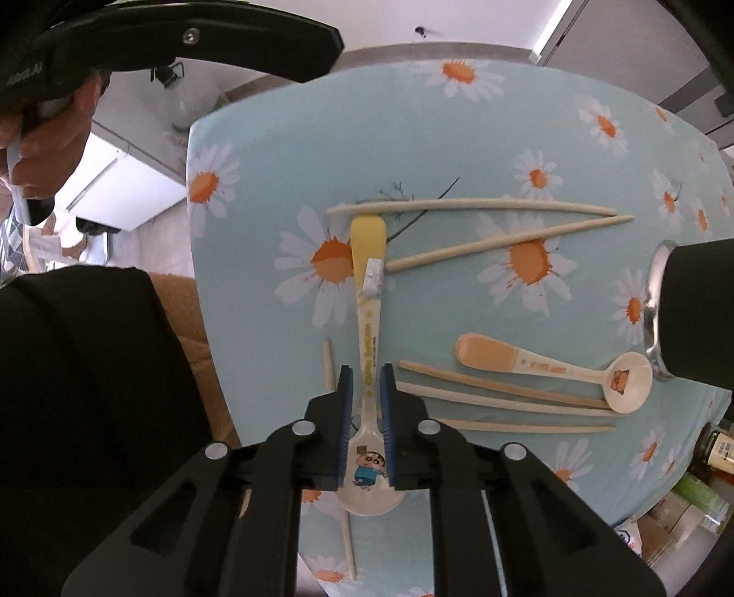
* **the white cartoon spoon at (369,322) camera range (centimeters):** 12.8
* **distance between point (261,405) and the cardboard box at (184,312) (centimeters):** 21.1
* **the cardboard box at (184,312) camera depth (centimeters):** 28.0
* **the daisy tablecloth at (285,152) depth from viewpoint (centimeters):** 13.9
